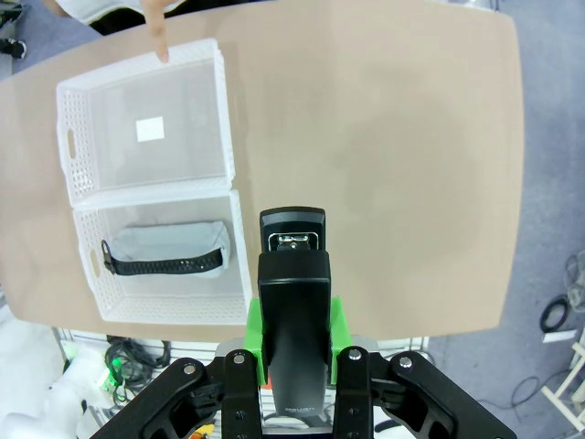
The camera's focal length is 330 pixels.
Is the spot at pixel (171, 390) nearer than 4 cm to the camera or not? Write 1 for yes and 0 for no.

0

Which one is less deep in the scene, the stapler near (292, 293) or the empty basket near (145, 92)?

the stapler

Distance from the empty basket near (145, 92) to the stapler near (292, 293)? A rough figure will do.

50 cm

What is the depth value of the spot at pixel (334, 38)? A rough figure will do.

44 cm

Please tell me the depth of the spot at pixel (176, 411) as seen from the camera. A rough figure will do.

8 cm

